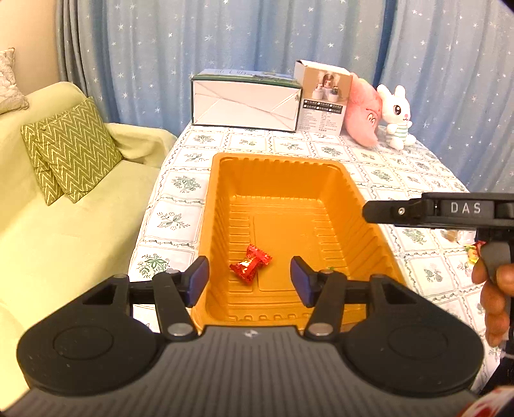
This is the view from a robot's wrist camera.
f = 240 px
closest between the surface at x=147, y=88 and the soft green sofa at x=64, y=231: the soft green sofa at x=64, y=231
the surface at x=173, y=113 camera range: 104.4 centimetres
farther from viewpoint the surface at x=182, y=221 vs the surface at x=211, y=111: the surface at x=211, y=111
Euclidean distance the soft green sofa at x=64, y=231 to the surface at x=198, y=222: 70.7 centimetres
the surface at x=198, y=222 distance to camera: 34.1 centimetres
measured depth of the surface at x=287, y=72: 81.6 centimetres
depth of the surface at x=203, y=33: 75.7 centimetres
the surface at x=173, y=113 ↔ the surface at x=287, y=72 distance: 56.0 centimetres
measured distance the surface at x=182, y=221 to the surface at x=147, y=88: 95.9 centimetres
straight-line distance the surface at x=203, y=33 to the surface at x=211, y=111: 48.3 centimetres
